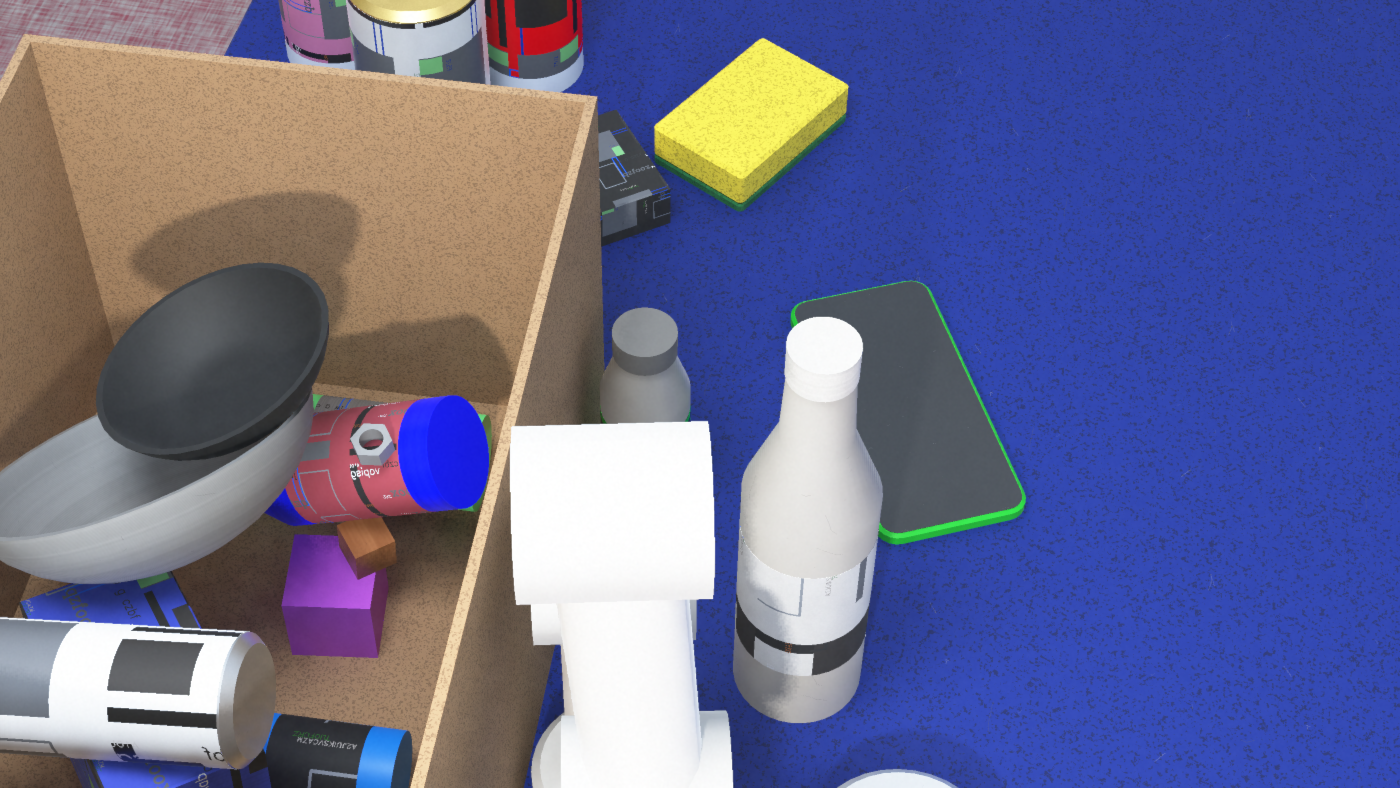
The distance from the camera to the cube located at (331,602) comes out to 105cm.
The distance from the camera to the nut located at (369,435) comes out to 100cm.
The distance from the camera to the bowl located at (215,363) comes out to 99cm.
